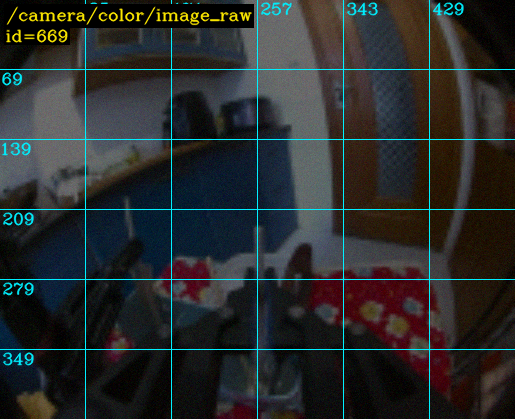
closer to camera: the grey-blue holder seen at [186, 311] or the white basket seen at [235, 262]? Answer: grey-blue holder
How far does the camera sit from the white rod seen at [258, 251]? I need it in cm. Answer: 10.8
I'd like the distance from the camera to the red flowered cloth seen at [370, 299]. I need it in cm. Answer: 26.3
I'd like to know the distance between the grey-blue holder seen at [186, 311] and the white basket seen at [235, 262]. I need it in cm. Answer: 14.2
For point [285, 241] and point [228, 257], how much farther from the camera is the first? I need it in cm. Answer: 48.2
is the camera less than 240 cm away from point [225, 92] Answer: yes
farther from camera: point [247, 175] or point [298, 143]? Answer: point [298, 143]
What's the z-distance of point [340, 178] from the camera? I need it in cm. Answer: 114.7
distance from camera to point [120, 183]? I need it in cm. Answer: 47.2
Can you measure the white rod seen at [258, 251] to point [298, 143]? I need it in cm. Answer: 126.3
